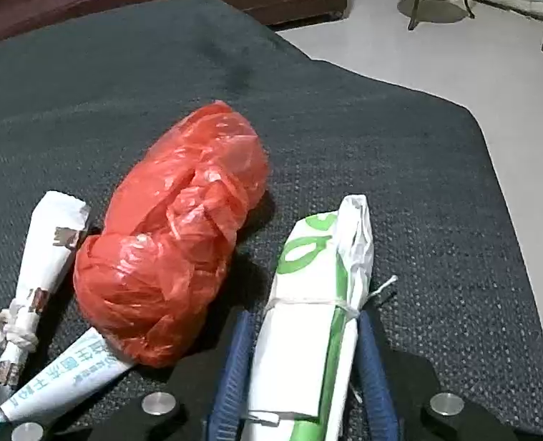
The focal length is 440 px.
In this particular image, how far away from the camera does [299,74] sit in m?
0.288

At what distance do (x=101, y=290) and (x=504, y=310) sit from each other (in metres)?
0.129

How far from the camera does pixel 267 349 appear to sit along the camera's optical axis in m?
0.108

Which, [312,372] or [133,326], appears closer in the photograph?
[312,372]

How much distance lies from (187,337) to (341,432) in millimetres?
54

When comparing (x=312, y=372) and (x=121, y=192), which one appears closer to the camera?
(x=312, y=372)

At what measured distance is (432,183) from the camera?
0.577 feet

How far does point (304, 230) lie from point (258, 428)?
5.8 cm

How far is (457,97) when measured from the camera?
1.189 m

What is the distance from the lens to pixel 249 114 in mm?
228

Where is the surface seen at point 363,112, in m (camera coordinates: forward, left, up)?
(0.219, -0.047, 0.056)

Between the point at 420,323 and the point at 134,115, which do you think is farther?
the point at 134,115

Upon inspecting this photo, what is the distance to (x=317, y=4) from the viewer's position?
1496mm

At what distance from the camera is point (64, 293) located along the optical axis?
158mm

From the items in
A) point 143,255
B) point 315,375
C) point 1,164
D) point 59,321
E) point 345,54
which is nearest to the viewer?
point 315,375

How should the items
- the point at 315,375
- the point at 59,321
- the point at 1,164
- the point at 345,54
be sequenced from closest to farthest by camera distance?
the point at 315,375 < the point at 59,321 < the point at 1,164 < the point at 345,54

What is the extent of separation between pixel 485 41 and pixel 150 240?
1.659m

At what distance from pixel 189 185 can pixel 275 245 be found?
1.84 inches

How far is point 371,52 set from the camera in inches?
54.78

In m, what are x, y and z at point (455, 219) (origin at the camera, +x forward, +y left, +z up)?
(0.162, -0.072, 0.000)

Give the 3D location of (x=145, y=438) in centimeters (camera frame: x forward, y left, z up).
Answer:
(6.8, 2.3, -3.8)

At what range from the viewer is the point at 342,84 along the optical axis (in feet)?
0.854
